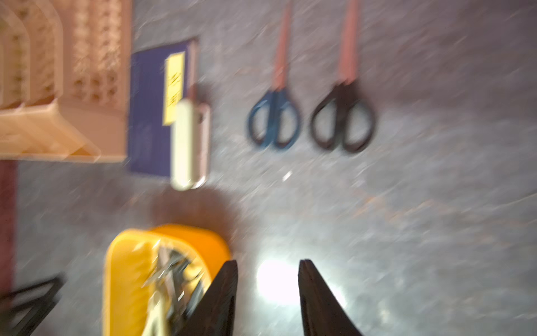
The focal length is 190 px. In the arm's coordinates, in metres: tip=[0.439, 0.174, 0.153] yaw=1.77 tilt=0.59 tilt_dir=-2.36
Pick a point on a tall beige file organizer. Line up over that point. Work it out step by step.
Tall beige file organizer: at (66, 40)
Going straight down, the gripper lands at: (307, 214)
Gap right in the image ≈ -0.333 m
Gap up in the image ≈ 0.224 m
Image right, in the arm's axes = (cos(yaw), sin(yaw)) = (cos(1.77), sin(1.77)) = (-0.198, 0.980)
Image up, in the arm's axes = (-sin(yaw), cos(yaw)) = (-0.980, -0.198)
Move = gap right × image right + gap up × image up = -0.333 × (-0.198, 0.980) + 0.224 × (-0.980, -0.198) = (-0.154, -0.371) m
Target = tip + move = (0.439, 0.174) + (-0.154, -0.371) = (0.285, -0.197) m
Length of the move = √((-0.154)² + (-0.371)²) = 0.402 m
Already lined up (within 0.02 m)? 0.402 ≥ 0.02, so no
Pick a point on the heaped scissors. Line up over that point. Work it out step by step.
Heaped scissors: at (347, 99)
Going straight down, the gripper lands at: (307, 214)
Gap right in the image ≈ 0.045 m
Gap up in the image ≈ 0.121 m
Image right, in the arm's axes = (cos(yaw), sin(yaw)) = (cos(1.77), sin(1.77)) = (-0.198, 0.980)
Image up, in the arm's axes = (-sin(yaw), cos(yaw)) = (-0.980, -0.198)
Move = gap right × image right + gap up × image up = 0.045 × (-0.198, 0.980) + 0.121 × (-0.980, -0.198) = (-0.127, 0.020) m
Target = tip + move = (0.439, 0.174) + (-0.127, 0.020) = (0.312, 0.194) m
Length of the move = √((-0.127)² + 0.020²) = 0.129 m
Already lined up (within 0.02 m)? 0.129 ≥ 0.02, so no
